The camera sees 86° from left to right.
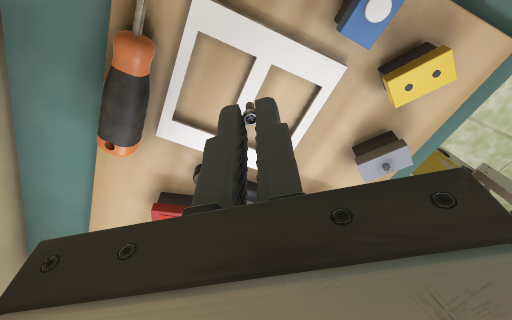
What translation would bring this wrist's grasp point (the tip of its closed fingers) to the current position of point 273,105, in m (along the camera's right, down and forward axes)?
(0.011, -0.003, -0.016)

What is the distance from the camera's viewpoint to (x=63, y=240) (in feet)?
0.242

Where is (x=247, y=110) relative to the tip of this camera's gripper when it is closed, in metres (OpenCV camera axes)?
(-0.002, -0.003, -0.003)

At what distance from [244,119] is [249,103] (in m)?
0.015

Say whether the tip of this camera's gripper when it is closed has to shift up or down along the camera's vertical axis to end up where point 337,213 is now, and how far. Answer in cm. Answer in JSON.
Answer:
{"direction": "down", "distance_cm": 3.5}

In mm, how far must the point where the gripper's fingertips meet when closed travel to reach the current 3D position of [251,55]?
85

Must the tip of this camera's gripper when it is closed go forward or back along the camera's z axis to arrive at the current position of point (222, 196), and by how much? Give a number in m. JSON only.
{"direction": "back", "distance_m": 0.059}

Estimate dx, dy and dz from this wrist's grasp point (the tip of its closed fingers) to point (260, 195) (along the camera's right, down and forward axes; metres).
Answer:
(0.004, 0.035, -0.062)

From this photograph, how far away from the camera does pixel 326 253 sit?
5.4 centimetres

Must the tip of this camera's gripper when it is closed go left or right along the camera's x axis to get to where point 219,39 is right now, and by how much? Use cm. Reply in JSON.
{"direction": "left", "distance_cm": 2.4}

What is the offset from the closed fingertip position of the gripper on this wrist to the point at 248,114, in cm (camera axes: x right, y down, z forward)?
(-0.1, -0.1, -0.4)

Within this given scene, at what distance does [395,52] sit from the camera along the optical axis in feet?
0.700

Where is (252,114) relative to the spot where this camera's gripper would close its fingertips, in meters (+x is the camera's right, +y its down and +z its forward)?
(0.001, -0.001, -0.004)

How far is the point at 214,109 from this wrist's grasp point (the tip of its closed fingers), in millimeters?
98

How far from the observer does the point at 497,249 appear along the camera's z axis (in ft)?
0.153

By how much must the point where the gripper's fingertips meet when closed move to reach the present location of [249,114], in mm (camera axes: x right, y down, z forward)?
(-1, -1, -4)

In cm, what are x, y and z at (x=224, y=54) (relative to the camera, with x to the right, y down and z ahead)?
(-2.4, -8.1, 21.3)

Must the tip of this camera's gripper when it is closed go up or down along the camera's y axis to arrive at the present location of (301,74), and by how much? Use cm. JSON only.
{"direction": "up", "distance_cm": 4.3}
